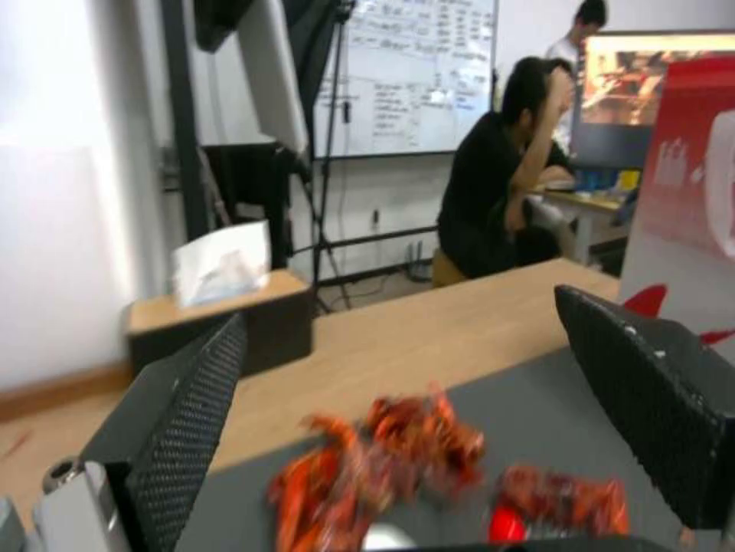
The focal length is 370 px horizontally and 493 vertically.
1. I'm trying to tell which is farther from the camera, the red scraps at <383, 459> or the spot at pixel <344, 266>.
The spot at pixel <344, 266>
2. I need to know if the spot at pixel <578, 79> is closer than 300 cm to the camera. Answer yes or no.
Yes
3. Who is nearer to the camera, the spot at pixel <192, 132> or the spot at pixel <47, 400>?
The spot at pixel <47, 400>
4. Tell me how far into the scene the spot at pixel <390, 176> sits, measured from the camera. Give it in cm.
Approximately 296 cm
